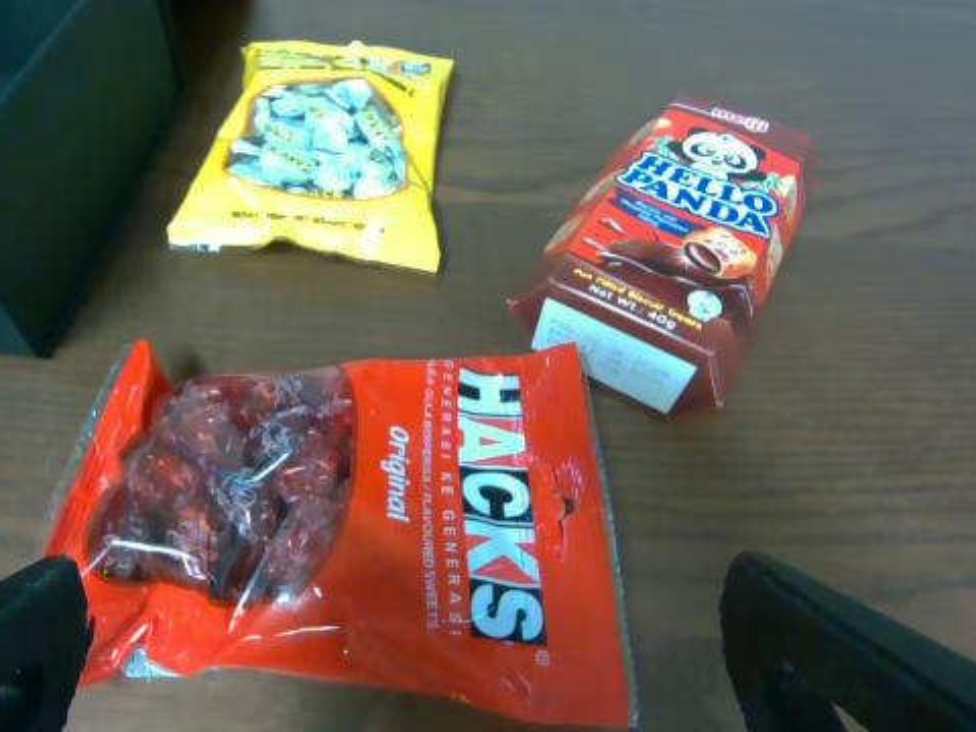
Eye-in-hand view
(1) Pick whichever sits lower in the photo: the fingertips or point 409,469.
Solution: The fingertips.
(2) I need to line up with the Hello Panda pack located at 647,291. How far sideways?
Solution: 8 centimetres right.
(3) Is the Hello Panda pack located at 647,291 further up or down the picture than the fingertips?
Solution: Up.
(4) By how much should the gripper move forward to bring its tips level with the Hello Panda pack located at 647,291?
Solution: Roughly 14 centimetres.
